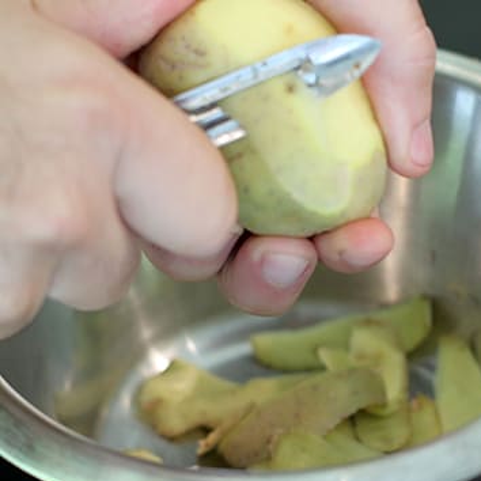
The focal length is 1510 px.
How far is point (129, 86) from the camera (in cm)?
30.4
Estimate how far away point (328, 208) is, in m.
0.351
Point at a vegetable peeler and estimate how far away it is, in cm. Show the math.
Position in the image: (300, 61)
Edges: (186, 113), (379, 42)
Size in the image = √((379 − 186)² + (113 − 42)²) = 206 px
Physical size ≈ 4.4 cm
Depth = focal length × physical size ÷ size in the image = 1510 × 4.4 ÷ 206 = 32.3 cm
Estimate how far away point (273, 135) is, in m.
0.338
